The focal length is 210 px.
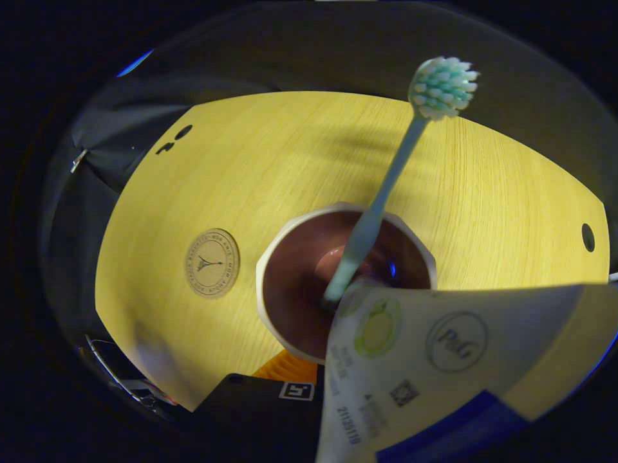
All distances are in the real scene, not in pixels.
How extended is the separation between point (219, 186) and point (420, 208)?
0.814 feet

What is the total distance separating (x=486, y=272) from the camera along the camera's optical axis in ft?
0.46

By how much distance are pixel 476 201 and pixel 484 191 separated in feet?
0.07

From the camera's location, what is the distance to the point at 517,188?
0.490 feet

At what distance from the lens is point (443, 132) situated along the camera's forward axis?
0.20 metres

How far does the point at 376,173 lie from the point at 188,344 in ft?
1.11

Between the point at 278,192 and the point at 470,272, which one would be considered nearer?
the point at 470,272

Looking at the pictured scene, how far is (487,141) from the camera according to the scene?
179 millimetres

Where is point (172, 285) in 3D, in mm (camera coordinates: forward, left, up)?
(233, 195, -81)

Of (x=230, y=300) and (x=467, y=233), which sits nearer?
(x=467, y=233)

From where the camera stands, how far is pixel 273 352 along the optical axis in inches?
6.85

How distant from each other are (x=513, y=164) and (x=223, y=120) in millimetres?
498

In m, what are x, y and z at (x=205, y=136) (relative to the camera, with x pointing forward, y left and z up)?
(0.327, 0.212, 0.208)

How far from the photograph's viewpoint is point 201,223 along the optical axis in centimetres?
24.8

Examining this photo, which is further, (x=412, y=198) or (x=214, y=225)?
(x=214, y=225)

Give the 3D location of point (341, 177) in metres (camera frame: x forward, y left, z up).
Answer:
(0.215, -0.034, 0.066)

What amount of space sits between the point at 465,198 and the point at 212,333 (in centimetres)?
33.2

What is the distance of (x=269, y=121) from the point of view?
0.932ft

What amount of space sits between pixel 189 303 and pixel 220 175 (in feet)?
0.64

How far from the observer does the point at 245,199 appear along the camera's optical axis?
23.9 centimetres

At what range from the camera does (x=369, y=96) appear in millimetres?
255
